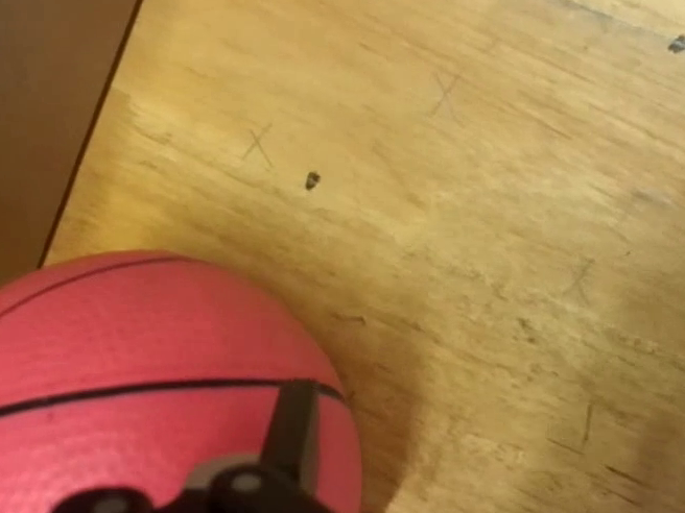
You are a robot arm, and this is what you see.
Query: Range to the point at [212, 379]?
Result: 17cm
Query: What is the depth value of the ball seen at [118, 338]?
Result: 17cm
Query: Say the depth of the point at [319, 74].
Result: 25cm
